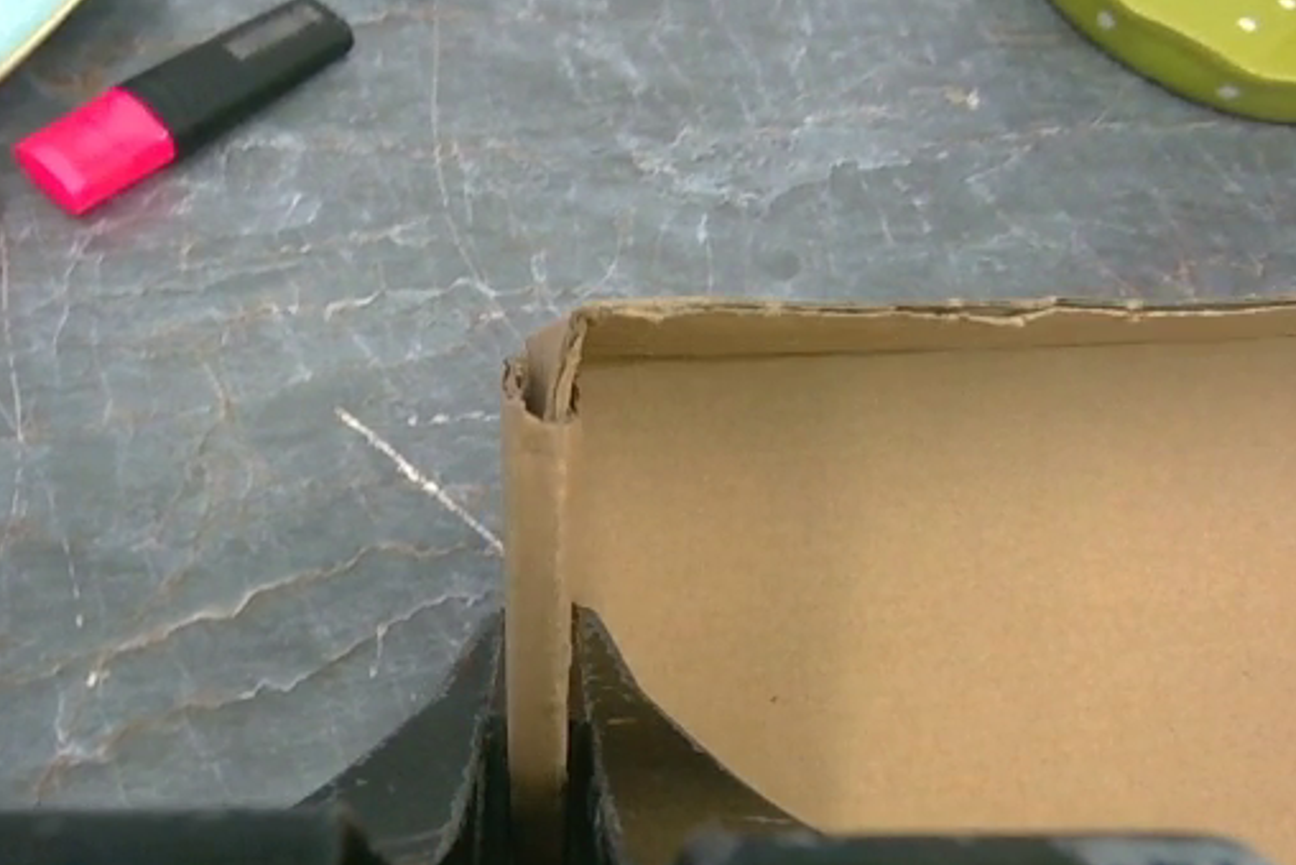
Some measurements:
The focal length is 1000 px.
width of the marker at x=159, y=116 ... 1 inch
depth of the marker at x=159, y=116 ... 11 inches
